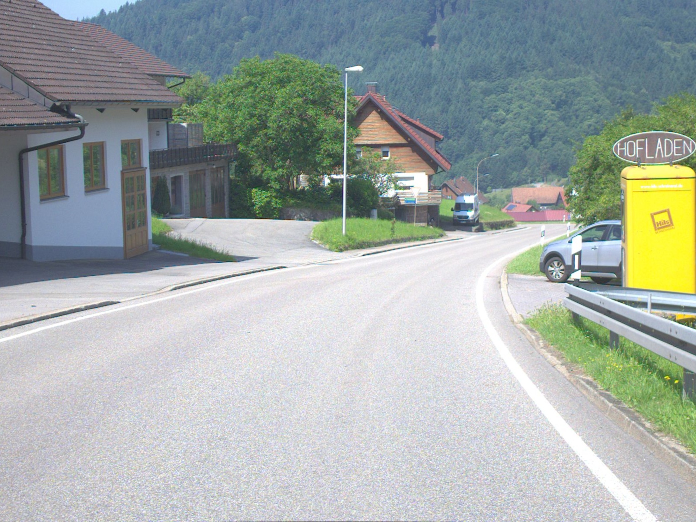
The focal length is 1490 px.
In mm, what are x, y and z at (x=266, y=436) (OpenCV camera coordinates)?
(-598, 1265, 10839)

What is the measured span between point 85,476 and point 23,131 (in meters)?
25.6

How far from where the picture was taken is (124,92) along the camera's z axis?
145 ft

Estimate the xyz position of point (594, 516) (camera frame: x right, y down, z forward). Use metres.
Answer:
(1.33, 1.37, 8.06)

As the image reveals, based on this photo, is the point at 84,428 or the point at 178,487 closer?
the point at 178,487

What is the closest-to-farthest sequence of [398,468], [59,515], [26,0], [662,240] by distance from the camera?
[59,515]
[398,468]
[662,240]
[26,0]

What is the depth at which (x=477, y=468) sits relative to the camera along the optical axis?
31.5 ft

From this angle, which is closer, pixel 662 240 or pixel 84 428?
pixel 84 428

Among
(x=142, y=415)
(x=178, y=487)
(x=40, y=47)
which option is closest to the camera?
(x=178, y=487)

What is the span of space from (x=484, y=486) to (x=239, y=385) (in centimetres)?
558

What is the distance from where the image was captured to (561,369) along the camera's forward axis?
16.1 meters

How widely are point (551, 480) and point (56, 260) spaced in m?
32.6

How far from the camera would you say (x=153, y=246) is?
49994 millimetres

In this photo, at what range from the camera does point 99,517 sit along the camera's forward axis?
25.7ft

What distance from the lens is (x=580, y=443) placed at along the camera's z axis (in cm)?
1070

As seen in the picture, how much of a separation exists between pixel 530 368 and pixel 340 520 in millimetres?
8605

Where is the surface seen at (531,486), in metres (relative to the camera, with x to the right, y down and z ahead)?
(1.09, 1.33, 8.89)

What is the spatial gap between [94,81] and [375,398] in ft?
103

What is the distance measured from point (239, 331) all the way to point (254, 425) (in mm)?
9616

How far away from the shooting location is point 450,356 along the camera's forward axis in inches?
684

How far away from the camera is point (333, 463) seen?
31.8ft

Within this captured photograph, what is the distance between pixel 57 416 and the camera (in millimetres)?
11820

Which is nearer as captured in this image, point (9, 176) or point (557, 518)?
point (557, 518)
